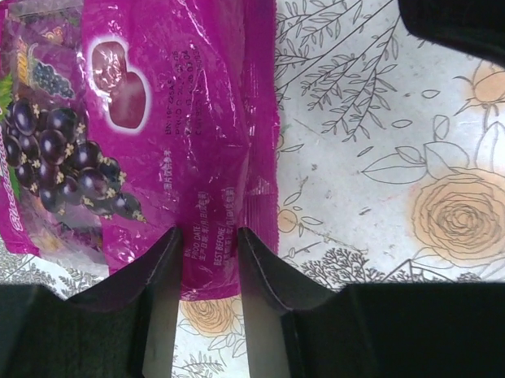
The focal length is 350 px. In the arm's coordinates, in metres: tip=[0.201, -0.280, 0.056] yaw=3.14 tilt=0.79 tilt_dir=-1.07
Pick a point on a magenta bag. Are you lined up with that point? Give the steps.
Magenta bag: at (120, 77)
Spot straight below the gripper: (212, 230)
Offset right in the image ≈ -0.032 m
Offset up in the image ≈ 0.063 m
Image right, in the arm's axes = (cos(yaw), sin(yaw)) = (cos(3.14), sin(3.14)) = (-1.000, 0.002)
Image up, in the arm's axes = (-sin(yaw), cos(yaw)) = (-0.002, -1.000)
Move = offset right * image right + offset up * image up = -0.032 * (-1.000, 0.002) + 0.063 * (-0.002, -1.000) = (0.032, -0.063) m
Goal = tip + move = (0.201, -0.280) + (0.032, -0.063) = (0.233, -0.343) m
Length of the move = sqrt(0.032^2 + (-0.063)^2) = 0.071 m
Lined up (within 0.02 m)? 0.071 >= 0.02, so no
